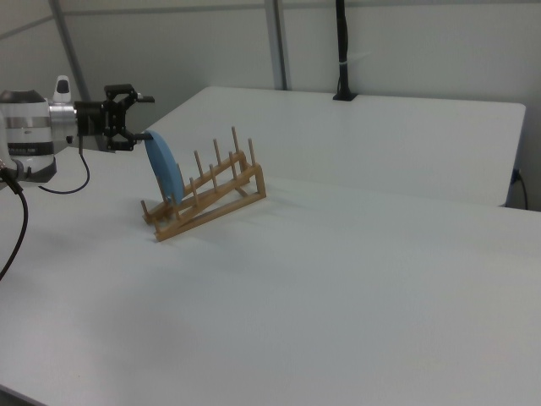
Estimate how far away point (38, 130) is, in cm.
95.6
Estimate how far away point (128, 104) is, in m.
1.126
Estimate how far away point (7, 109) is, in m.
0.930
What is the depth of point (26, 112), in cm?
93.9
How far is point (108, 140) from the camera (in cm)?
115.7
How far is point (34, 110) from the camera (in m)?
0.947
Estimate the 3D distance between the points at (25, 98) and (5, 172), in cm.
18.3
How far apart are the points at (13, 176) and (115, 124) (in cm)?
31.4
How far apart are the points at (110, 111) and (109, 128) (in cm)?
4.0
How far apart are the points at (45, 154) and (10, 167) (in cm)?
13.3
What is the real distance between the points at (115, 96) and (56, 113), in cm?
12.7
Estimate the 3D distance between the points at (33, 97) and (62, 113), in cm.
10.1
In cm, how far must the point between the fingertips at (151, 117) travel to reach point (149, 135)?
4.2
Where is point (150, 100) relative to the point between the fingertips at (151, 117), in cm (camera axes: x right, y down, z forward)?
0.6, -3.4, -3.5
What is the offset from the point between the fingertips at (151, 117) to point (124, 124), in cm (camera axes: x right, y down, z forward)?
-5.3, 2.0, -3.2
